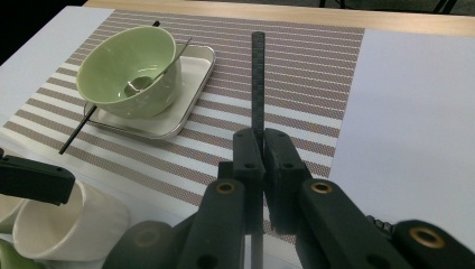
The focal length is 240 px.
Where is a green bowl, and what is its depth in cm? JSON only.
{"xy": [133, 54], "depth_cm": 32.2}
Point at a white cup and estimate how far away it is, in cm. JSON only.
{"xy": [70, 232], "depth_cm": 18.0}
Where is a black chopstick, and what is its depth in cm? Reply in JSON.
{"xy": [70, 140], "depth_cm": 28.9}
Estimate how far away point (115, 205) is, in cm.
23.5
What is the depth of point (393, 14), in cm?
33.7
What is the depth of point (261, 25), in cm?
36.5
